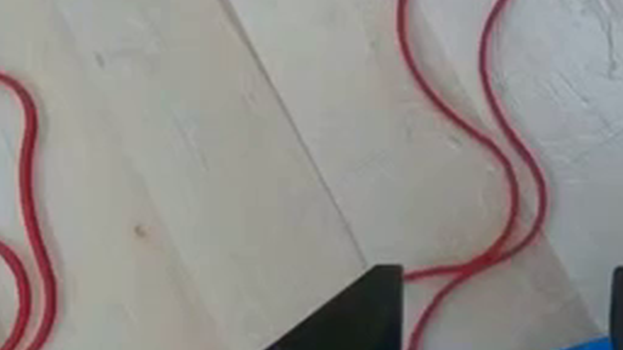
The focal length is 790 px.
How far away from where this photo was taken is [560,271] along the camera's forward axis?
0.19 m

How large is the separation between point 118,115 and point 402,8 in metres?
0.08

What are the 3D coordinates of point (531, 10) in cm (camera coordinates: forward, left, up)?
(20.0, -5.8, 4.3)

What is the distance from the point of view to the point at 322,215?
209 mm

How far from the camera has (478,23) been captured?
0.667ft

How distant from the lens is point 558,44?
19.8 cm

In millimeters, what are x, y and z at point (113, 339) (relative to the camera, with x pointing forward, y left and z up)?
(220, 51, -43)

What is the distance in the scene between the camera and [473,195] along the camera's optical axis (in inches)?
7.90

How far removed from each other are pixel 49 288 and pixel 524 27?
0.14m

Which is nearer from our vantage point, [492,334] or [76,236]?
[492,334]

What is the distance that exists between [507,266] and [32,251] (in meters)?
0.13

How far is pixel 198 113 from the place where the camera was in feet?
0.72

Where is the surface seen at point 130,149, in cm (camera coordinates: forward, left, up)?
(22.3, 4.7, 0.7)

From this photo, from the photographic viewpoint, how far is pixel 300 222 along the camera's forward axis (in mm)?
211

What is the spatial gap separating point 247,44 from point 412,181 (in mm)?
58

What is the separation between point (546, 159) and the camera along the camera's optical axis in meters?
0.20

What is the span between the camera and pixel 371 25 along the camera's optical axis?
0.689 ft

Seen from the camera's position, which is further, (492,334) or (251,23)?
(251,23)

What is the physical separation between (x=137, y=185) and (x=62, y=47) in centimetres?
4.4

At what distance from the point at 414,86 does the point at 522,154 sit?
0.03m
